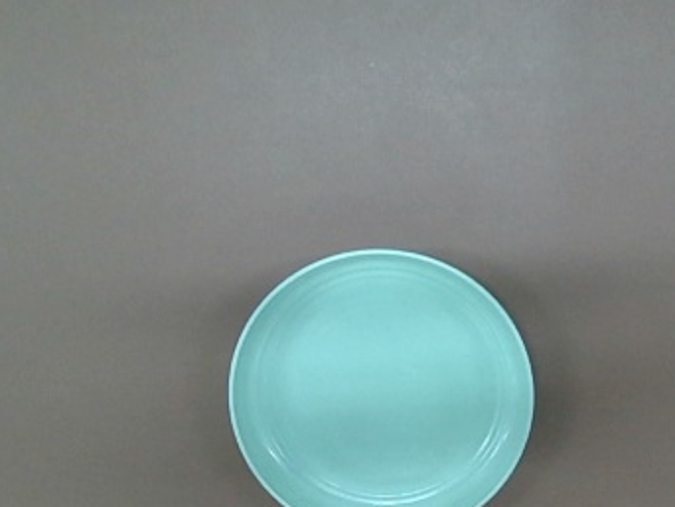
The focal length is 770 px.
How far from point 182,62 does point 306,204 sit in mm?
115

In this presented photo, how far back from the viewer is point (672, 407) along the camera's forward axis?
1.612 ft

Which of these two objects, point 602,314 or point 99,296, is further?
point 99,296

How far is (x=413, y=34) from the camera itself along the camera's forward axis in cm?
48.5

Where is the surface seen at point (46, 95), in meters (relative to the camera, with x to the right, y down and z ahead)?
(-0.181, -0.098, 0.517)

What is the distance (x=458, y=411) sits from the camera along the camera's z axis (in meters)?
0.504

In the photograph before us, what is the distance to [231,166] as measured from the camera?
50.8cm

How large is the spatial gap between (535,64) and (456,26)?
0.177ft

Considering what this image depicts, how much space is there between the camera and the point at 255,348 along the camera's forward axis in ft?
1.656

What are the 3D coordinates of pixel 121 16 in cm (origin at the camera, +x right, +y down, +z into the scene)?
(-13.1, -14.4, 50.5)

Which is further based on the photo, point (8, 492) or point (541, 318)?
point (8, 492)

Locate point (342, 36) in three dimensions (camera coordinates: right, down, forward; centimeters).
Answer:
(0.4, -13.3, 49.0)

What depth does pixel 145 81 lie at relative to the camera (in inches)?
20.01

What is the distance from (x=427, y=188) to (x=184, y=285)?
0.172 m

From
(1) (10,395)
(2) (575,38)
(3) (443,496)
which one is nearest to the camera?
(2) (575,38)

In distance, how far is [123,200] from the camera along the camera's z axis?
0.519 meters

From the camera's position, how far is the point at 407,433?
1.677 feet

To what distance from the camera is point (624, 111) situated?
474 mm

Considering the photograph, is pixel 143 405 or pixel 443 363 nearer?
pixel 443 363

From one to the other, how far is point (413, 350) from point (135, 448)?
0.207 meters

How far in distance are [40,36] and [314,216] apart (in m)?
0.201

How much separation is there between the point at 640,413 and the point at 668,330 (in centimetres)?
6.0

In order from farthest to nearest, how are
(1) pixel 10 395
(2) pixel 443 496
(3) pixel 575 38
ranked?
(1) pixel 10 395 → (2) pixel 443 496 → (3) pixel 575 38
